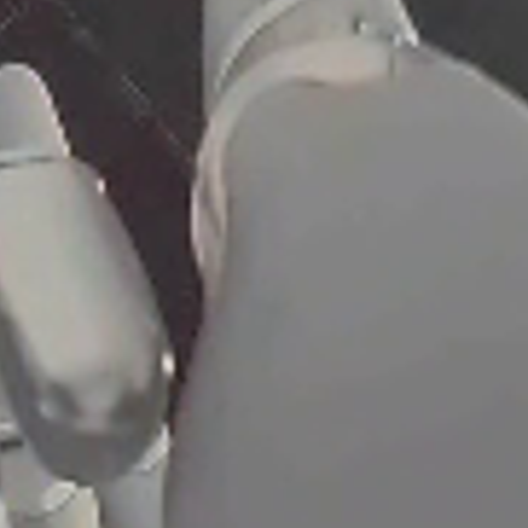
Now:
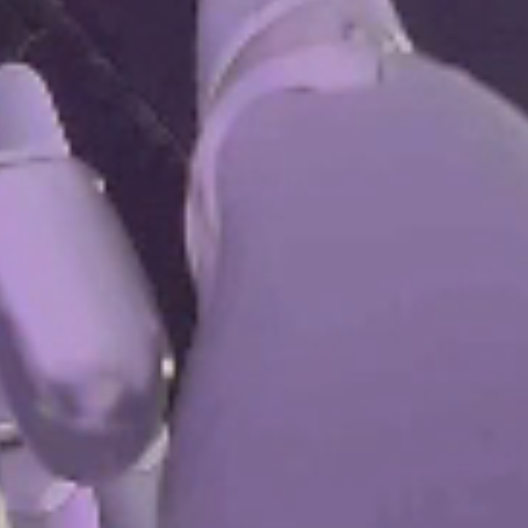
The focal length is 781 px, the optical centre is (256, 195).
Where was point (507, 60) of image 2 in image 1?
[492, 41]
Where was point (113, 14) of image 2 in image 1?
out of view
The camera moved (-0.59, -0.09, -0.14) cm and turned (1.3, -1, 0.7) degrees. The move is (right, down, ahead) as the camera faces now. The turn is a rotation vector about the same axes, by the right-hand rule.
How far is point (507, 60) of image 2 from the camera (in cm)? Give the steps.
In image 1: (492, 41)
Lens distortion: too large to triangulate
Estimated depth ≈ 110.4 cm
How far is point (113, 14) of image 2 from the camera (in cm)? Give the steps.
In image 1: out of view, so can't triangulate
Estimated depth ≈ 108.7 cm
